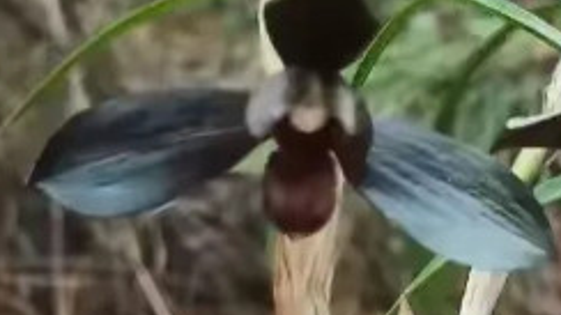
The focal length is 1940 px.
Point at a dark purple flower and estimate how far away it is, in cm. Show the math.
Position in the image: (302, 143)
Edge pixels: (67, 120), (532, 194)
Size in pixels = √((532 − 67)² + (194 − 120)²) = 471 px
Actual size ≈ 4.1 cm
Distance from the camera = focal length × actual size ÷ size in pixels = 1940 × 4.1 ÷ 471 = 16.9 cm
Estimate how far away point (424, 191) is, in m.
0.170
